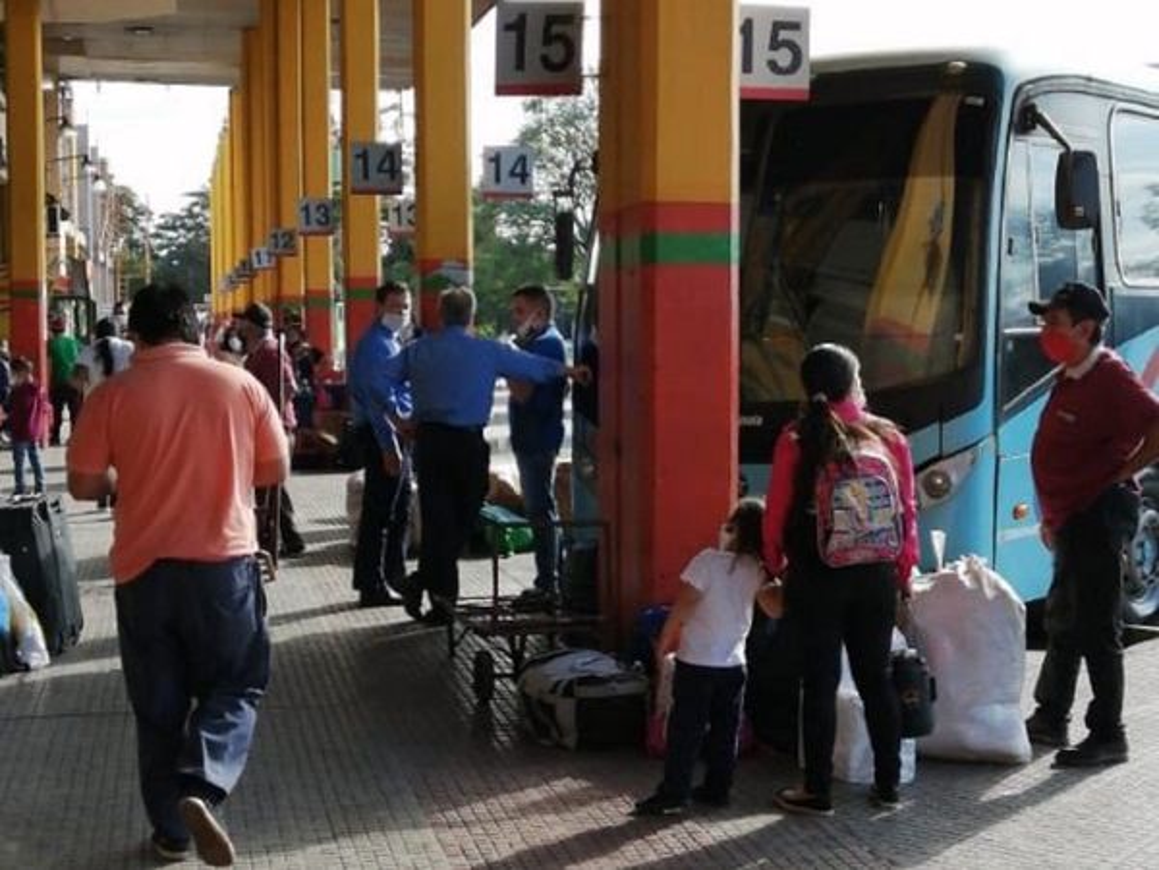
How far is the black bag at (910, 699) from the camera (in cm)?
709.0
